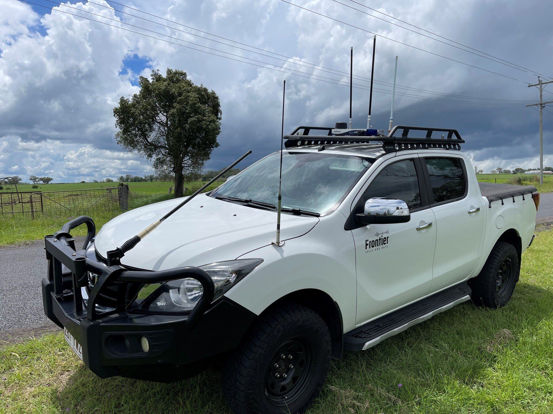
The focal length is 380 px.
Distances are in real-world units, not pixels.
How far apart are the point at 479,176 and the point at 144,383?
6345 cm

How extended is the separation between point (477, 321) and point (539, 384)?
102cm

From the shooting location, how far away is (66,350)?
3.28 m

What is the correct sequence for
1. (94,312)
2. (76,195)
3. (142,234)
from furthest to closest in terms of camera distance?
(76,195), (142,234), (94,312)

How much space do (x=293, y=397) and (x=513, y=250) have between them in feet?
11.3

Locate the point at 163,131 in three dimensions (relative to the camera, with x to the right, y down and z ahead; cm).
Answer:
(-811, -542, 2727)

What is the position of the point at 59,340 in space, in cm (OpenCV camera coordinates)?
(-195, 120, 340)

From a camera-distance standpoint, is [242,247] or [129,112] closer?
[242,247]

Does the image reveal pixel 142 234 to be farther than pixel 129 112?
No

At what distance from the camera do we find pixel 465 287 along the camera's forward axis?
3939mm

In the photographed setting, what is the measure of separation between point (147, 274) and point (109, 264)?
1.18ft

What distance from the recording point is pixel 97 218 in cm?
1240

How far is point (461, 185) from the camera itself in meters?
3.94

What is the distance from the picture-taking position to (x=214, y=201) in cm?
333

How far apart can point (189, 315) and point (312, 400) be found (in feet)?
3.86

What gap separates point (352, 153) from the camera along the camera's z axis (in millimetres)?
3281

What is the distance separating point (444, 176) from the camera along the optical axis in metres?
3.79

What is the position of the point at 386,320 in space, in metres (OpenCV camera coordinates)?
(0.88, 0.91, 3.01)

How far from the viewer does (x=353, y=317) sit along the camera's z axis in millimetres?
2701

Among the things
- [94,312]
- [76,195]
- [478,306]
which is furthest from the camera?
[76,195]

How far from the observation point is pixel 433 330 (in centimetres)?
373

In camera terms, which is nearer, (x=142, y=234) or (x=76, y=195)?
(x=142, y=234)

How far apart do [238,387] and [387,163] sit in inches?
80.7
